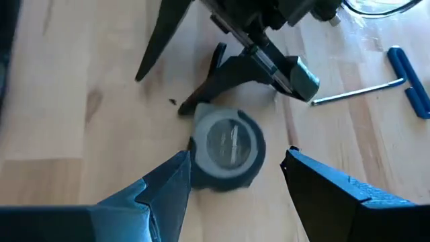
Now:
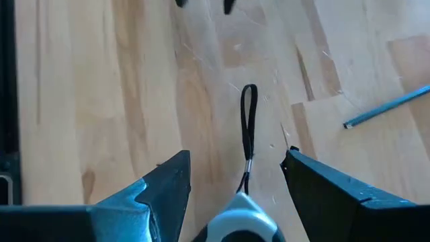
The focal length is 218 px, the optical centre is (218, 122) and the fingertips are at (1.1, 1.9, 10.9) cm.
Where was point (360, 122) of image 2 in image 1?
[323, 102]
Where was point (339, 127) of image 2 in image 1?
[309, 104]
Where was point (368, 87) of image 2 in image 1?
[326, 84]
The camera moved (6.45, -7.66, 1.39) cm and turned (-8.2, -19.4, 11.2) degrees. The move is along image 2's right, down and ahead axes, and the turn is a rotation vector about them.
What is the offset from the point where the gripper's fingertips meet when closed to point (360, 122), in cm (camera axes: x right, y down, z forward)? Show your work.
Match in image 1: (323, 102)
Lens distortion: small
With the camera's turn undone = (323, 102) rotated by (8.2, 19.4, -11.2) degrees = (431, 24)
Parallax in y = 24 − 122 = -98 px
Pixels from centre = 24 − 122 = -98 px
Depth = (focal length × move down − pixels from centre × move ahead) ÷ parallax = (218 × (-7.66) − (-98) × 1.39) ÷ (-98) = (-1669.88 − (-136.22)) ÷ (-98) = -1533.66 ÷ (-98) = 15.6 cm
Right of the camera = (x − centre x) × depth ÷ focal length = (360 − 218) × 15.6 ÷ 218 = 10.2 cm
Down from the camera = (y − centre y) × depth ÷ focal length = (122 − 122) × 15.6 ÷ 218 = 0.0 cm
From the fingertips = (right, down, depth) − fingertips = (10.2, 0.0, 15.6) − (1.1, 1.9, 10.9) = (9.1, -1.9, 4.7) cm
If I closed now, would that point be between the fingertips? no
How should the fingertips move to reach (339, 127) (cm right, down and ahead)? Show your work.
Match in image 1: (309, 104)
Lens distortion: small
With the camera's turn undone = (309, 104) rotated by (8.2, 19.4, -11.2) degrees = (409, 32)
Parallax in y = 32 − 127 = -95 px
Pixels from centre = 32 − 122 = -90 px
Depth = (focal length × move down − pixels from centre × move ahead) ÷ parallax = (218 × (-7.66) − (-90) × 1.39) ÷ (-95) = (-1669.88 − (-125.1)) ÷ (-95) = -1544.78 ÷ (-95) = 16.3 cm
Right of the camera = (x − centre x) × depth ÷ focal length = (339 − 218) × 16.3 ÷ 218 = 9.0 cm
Down from the camera = (y − centre y) × depth ÷ focal length = (127 − 122) × 16.3 ÷ 218 = 0.4 cm
From the fingertips = (right, down, depth) − fingertips = (9.0, 0.4, 16.3) − (1.1, 1.9, 10.9) = (7.9, -1.5, 5.4) cm
If I closed now, would that point be between the fingertips? no
